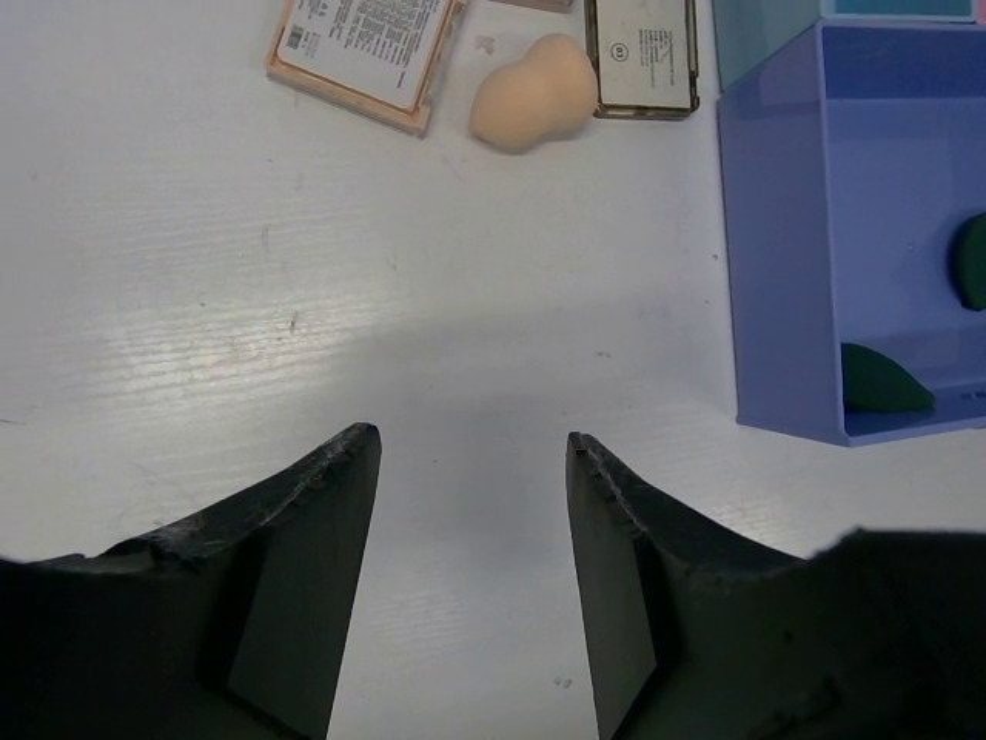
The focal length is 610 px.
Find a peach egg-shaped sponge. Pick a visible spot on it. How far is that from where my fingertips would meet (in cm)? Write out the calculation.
Where the fingertips would meet: pixel (468, 443), depth ≈ 14.9 cm
Peach egg-shaped sponge: pixel (535, 99), depth ≈ 24.9 cm
Ahead = object depth - fingertip depth = 24.9 - 14.9 = 10.0 cm
Right of the fingertips ≈ 2.4 cm
Down from the fingertips ≈ -13.1 cm
Total distance = √(ahead² + right² + down²) = √(10.0² + 2.4² + (-13.1)²) = 16.7 cm
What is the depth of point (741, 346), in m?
0.299
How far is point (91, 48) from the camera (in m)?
0.242
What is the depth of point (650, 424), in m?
0.298
